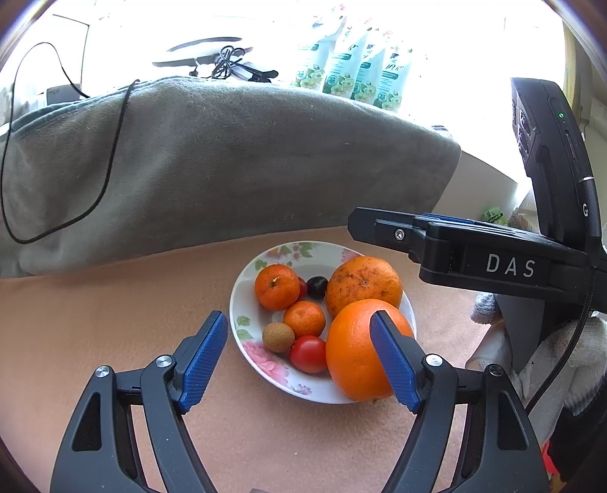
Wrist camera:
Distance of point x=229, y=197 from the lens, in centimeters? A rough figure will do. 22 centimeters
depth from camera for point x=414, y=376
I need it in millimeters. 67 millimeters
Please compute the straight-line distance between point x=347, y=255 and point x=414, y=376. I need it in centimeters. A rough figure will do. 21 centimeters
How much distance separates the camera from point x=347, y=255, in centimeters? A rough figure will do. 27 centimeters
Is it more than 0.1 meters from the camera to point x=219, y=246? Yes
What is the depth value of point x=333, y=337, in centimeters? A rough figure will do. 15 centimeters
